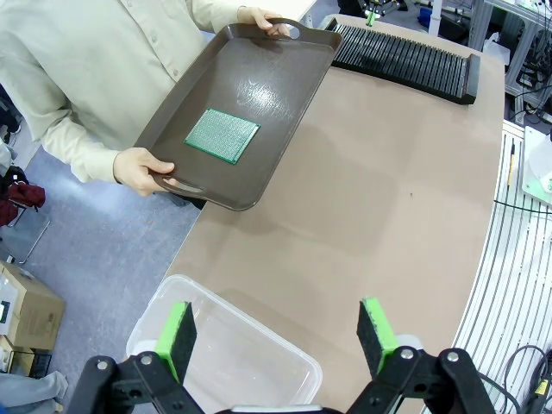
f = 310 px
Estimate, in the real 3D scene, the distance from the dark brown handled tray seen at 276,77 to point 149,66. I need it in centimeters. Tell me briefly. Close to 25.6 cm.
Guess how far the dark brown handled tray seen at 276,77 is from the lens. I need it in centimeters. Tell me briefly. It's roughly 54.9 cm from the lens.
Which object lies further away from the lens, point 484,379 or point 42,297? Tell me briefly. Point 42,297, it's more distant.
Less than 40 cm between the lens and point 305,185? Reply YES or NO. NO
